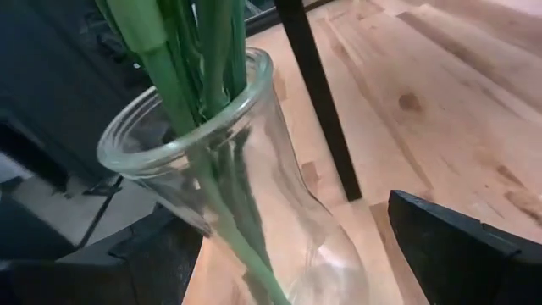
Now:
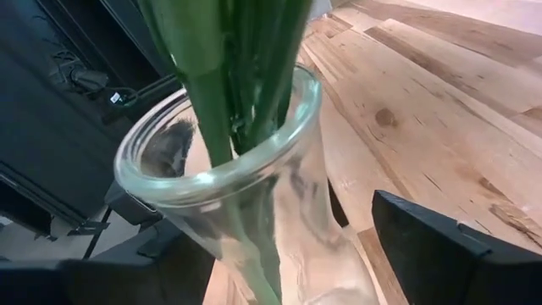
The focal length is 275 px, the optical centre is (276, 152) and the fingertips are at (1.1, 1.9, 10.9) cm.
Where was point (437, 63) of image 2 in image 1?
[470, 53]
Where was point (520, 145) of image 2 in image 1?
out of view
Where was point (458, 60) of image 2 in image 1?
[493, 51]
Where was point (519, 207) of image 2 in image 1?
[535, 195]
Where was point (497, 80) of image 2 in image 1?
[531, 73]
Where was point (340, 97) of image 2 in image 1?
[366, 79]
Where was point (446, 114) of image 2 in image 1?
[472, 103]
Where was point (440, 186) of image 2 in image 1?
[458, 171]
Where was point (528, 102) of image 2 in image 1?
out of view
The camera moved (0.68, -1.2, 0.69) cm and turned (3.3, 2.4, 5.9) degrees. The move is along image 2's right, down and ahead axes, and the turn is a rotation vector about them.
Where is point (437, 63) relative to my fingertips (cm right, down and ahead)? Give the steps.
Match in image 1: (470, 53)
Lens distortion: small
Without the rotation = (470, 53) rotated by (-3.3, -2.4, -5.9) degrees = (440, 55)
Parallax in y = 55 - 63 = -8 px, too small to triangulate
Depth: about 28.7 cm
Right of the camera: about 17.0 cm
Down from the camera: about -9.3 cm
Offset = (right, down, depth) - fingertips = (17.0, -9.3, 28.7) - (1.1, 1.9, 10.9) = (15.9, -11.2, 17.8) cm
If I closed now, would that point be between the fingertips? no
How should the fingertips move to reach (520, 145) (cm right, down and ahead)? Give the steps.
Match in image 1: out of view, so can't triangulate
Depth: about 17.9 cm
Right of the camera: about 16.1 cm
Down from the camera: about -0.5 cm
Offset = (right, down, depth) - fingertips = (16.1, -0.5, 17.9) - (1.1, 1.9, 10.9) = (15.0, -2.4, 7.0) cm
If I closed now, would that point be between the fingertips? no
